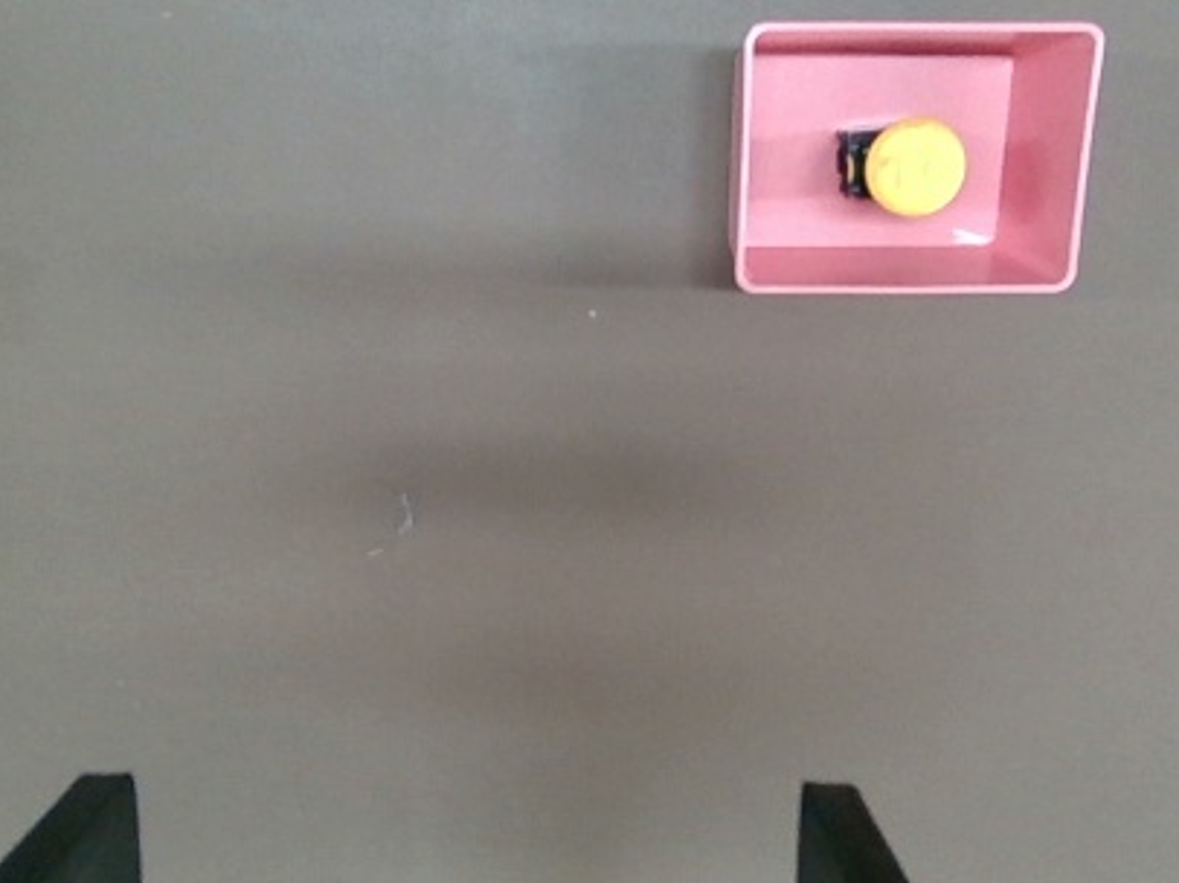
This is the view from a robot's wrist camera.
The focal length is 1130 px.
If the wrist turned the camera away from the pink-red box at (1014, 85), would it be turning left or right? -> Left
If the pink-red box at (1014, 85) slid sideways at a constant speed, which way, right or left, would get it out of the photo sooner? -> Right
